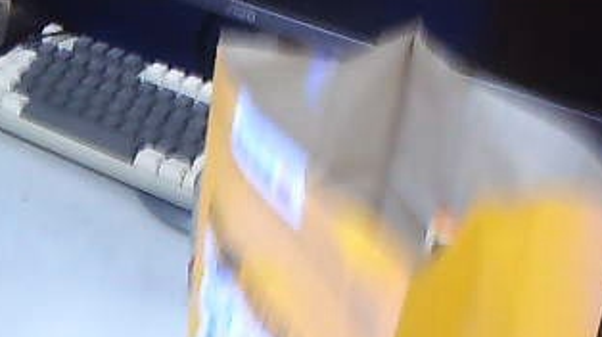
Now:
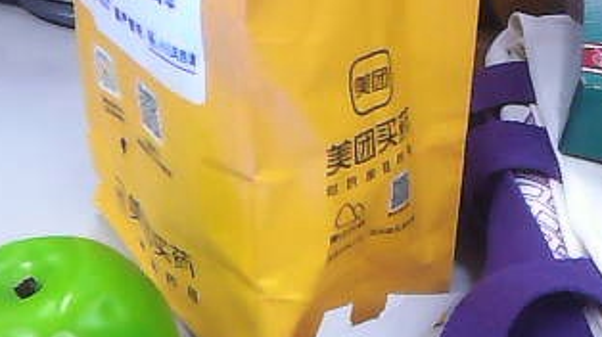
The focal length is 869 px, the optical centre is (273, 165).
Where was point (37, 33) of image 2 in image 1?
[147, 231]
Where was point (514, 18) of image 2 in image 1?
out of view
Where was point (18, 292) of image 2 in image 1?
out of view
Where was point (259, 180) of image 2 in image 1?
out of view
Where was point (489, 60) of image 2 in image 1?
out of view
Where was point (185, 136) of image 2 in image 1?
out of view
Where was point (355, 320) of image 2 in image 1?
out of view
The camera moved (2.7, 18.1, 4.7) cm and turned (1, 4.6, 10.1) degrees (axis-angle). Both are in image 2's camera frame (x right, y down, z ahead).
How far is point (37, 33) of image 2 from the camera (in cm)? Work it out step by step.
Same point in image 1: (147, 231)
Lens distortion: small
Without the rotation = (147, 231) rotated by (-1, -4.6, -10.1) degrees = (90, 275)
Parallax in y = 275 - 33 = 242 px
Pixels from centre = 275 - 165 = 110 px
Depth = (focal length * move down - pixels from centre * move ahead) / parallax = (869 * 18.1 - 110 * 4.7) / 242 = (15728.9 - 517) / 242 = 15211.9 / 242 = 62.9 cm
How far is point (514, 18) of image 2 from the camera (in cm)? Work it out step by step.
Same point in image 1: out of view, so can't triangulate
Estimated depth ~ 45.8 cm
